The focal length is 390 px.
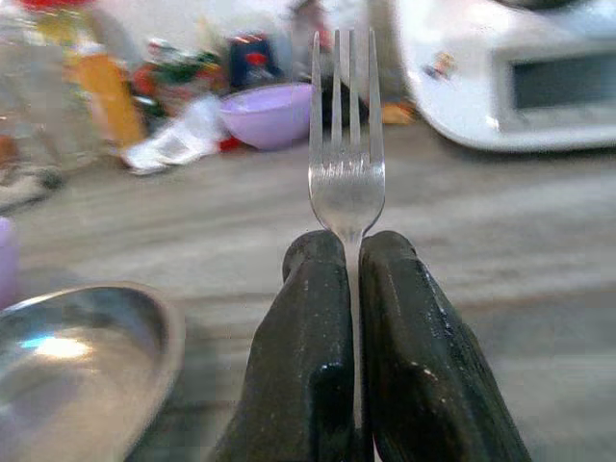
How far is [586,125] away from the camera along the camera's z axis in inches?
13.24

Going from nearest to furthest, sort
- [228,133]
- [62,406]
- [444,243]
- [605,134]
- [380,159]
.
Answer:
[380,159] < [62,406] < [444,243] < [605,134] < [228,133]

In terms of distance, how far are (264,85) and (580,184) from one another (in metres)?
0.43

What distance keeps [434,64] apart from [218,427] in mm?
365

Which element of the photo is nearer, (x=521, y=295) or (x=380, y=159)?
(x=380, y=159)

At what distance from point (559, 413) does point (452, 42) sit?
343 millimetres

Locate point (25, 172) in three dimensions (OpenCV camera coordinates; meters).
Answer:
(-0.370, -0.069, 0.514)

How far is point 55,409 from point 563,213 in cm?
34.2

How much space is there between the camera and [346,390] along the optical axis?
6.0 centimetres

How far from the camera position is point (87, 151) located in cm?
62.8

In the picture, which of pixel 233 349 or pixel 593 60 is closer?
pixel 233 349

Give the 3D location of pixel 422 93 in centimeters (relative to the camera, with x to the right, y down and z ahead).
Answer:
(11.3, -12.9, 38.4)

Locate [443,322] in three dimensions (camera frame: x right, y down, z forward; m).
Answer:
(0.022, 0.016, 0.063)

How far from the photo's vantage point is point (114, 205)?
44.8 cm

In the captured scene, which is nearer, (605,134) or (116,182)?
(605,134)

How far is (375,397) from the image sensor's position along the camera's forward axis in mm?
66

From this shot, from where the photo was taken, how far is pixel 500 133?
355 millimetres

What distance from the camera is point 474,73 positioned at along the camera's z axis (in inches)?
14.64

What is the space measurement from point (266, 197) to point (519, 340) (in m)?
0.26

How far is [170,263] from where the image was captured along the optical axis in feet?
1.03

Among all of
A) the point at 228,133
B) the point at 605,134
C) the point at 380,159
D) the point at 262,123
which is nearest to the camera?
the point at 380,159

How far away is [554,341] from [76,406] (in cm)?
24.0

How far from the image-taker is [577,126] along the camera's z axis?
0.34m
